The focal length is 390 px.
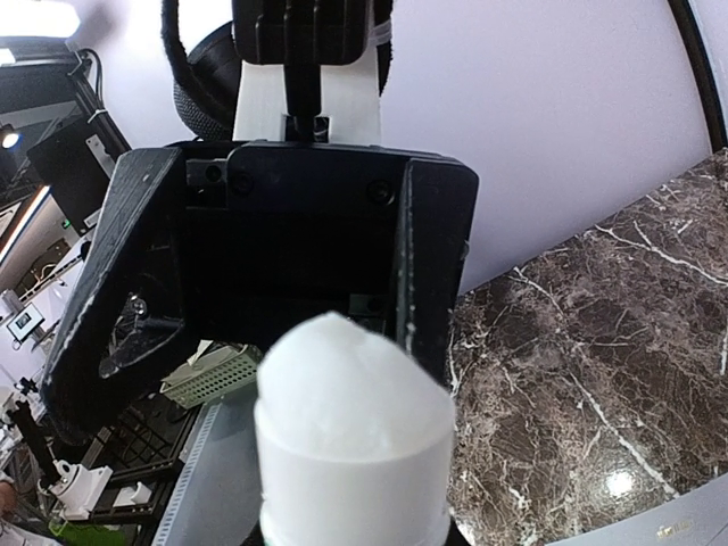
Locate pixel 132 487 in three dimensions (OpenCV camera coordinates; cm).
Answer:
(-46.8, 45.2, 64.9)

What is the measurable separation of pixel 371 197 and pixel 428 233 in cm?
3.6

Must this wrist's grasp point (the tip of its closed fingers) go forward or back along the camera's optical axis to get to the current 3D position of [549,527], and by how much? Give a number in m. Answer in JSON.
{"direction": "back", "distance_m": 0.030}

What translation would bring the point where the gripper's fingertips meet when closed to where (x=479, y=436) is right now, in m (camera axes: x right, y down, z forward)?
(0.139, 0.128, 0.299)

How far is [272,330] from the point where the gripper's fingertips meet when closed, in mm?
56

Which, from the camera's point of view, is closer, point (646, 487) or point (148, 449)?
point (646, 487)

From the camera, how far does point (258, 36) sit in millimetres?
87

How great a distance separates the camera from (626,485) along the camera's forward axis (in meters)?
0.246

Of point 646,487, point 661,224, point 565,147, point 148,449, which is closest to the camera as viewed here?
point 646,487

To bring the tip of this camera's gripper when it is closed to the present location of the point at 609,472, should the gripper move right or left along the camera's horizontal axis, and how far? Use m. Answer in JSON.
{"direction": "right", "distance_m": 0.228}

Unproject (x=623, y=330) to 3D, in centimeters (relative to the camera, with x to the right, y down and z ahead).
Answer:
(31.6, 6.6, 37.8)

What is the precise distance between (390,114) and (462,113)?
111 millimetres

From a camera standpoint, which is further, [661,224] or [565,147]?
[565,147]

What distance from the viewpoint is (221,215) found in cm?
11.3

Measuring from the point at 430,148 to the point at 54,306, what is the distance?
12.138 ft

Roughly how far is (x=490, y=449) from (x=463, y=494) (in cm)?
5.7

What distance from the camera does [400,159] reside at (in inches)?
4.27

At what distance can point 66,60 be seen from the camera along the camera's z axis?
470 millimetres

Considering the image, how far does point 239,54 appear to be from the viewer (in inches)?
3.62

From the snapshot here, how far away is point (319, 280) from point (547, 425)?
34.7 centimetres

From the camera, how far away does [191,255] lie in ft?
0.387

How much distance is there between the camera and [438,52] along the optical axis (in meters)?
0.512

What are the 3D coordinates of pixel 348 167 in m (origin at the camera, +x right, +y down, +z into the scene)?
(-0.001, -0.030, 0.109)

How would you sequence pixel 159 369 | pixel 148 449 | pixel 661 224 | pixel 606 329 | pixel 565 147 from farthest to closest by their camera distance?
1. pixel 148 449
2. pixel 565 147
3. pixel 661 224
4. pixel 606 329
5. pixel 159 369

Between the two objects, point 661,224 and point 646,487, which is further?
point 661,224

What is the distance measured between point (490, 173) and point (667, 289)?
323 millimetres

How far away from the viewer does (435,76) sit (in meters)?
0.528
